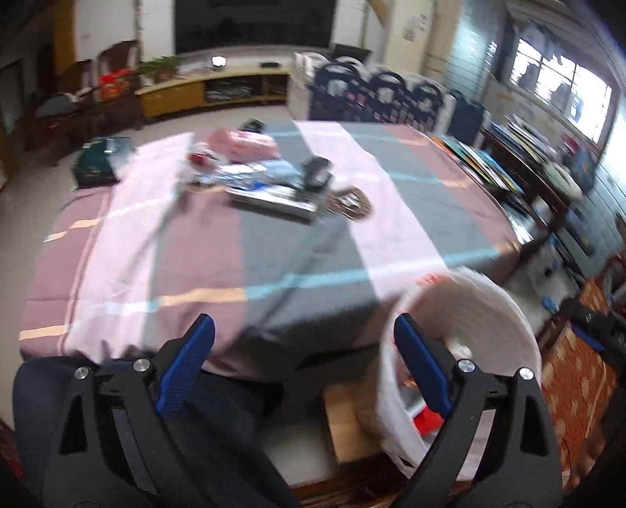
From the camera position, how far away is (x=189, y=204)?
1.121ft

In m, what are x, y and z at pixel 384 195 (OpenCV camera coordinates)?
(0.143, -0.097, 0.399)

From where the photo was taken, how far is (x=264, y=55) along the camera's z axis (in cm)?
189.9

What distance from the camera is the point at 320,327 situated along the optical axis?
254 millimetres

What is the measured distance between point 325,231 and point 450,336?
11.87 inches

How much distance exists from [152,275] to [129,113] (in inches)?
107.42

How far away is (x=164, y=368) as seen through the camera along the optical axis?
6.7cm

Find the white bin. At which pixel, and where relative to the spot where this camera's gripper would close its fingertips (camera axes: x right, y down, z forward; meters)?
[489, 313], offset (0.300, 0.065, 0.160)

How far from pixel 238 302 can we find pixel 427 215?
33.6cm

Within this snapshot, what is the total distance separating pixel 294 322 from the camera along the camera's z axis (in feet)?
0.80

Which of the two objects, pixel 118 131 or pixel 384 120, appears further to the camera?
pixel 118 131

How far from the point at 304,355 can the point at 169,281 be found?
186 millimetres

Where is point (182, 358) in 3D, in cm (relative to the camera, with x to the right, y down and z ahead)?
(-4.5, 4.1, 7.6)

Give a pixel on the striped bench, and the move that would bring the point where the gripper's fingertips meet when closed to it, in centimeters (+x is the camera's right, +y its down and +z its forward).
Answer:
(274, 242), offset (-3.6, -4.5, 17.6)

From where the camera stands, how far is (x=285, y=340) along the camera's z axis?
246 millimetres

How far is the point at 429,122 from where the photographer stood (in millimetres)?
1584

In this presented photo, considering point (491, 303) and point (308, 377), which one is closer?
point (491, 303)

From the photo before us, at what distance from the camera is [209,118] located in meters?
1.81

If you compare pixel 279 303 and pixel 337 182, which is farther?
pixel 337 182
